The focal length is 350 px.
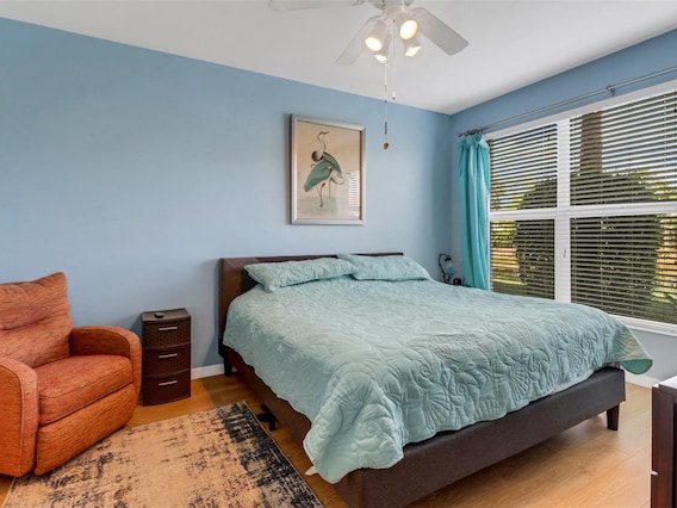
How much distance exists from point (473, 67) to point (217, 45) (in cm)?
209

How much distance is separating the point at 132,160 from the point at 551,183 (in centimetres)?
365

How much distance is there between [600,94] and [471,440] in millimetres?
3019

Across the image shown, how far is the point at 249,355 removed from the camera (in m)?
2.19

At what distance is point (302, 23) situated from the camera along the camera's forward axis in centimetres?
235

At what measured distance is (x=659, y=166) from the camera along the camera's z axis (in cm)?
269

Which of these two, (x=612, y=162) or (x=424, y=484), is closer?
(x=424, y=484)

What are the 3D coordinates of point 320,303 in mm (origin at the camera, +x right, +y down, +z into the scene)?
(-125, 331, 2369)

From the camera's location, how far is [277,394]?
1.75 m

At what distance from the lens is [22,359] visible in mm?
1896

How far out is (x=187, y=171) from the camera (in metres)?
2.82

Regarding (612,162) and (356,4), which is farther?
(612,162)

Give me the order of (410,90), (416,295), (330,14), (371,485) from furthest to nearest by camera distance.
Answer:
(410,90) > (416,295) > (330,14) > (371,485)

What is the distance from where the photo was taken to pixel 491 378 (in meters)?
1.50

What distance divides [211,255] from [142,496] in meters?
1.76

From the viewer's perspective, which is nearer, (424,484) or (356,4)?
(424,484)

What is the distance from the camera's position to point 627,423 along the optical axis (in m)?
2.18

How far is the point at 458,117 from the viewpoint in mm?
4211

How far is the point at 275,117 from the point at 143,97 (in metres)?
1.05

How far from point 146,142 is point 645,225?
3875 millimetres

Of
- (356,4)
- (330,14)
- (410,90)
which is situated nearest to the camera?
(356,4)

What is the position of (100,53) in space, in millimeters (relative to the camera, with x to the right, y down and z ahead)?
(-1722, -1454, 2521)

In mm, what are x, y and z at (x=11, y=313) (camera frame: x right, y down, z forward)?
(-1866, 336, 1975)
